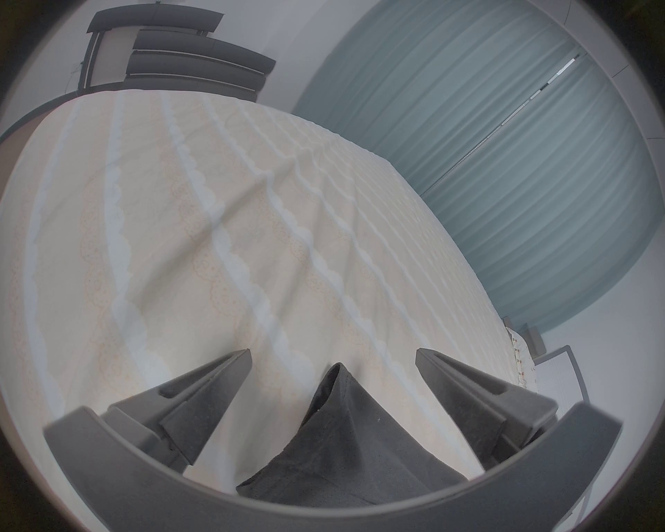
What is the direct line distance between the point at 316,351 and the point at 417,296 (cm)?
around 20.5 centimeters
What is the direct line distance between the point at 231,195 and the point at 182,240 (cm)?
around 6.7 centimeters
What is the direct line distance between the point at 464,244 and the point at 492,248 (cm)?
around 23.1 centimeters
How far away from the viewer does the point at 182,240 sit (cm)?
around 10.0 centimeters
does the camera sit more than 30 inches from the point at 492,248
yes
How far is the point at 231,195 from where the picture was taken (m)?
around 0.146 meters
